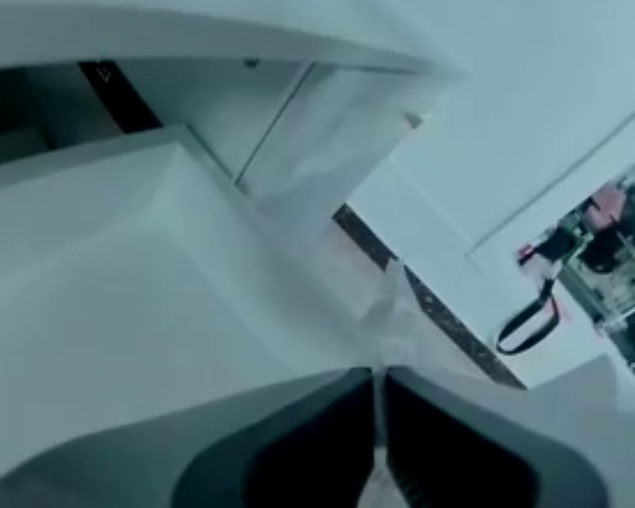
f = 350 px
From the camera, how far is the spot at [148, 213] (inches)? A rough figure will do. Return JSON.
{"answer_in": 10}
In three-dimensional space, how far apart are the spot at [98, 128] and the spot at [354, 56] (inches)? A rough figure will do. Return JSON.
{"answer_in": 10}
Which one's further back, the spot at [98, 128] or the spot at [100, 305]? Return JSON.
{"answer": "spot at [98, 128]"}
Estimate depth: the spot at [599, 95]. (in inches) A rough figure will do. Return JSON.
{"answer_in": 27}
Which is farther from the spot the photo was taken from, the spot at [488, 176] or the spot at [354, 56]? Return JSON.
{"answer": "spot at [488, 176]"}
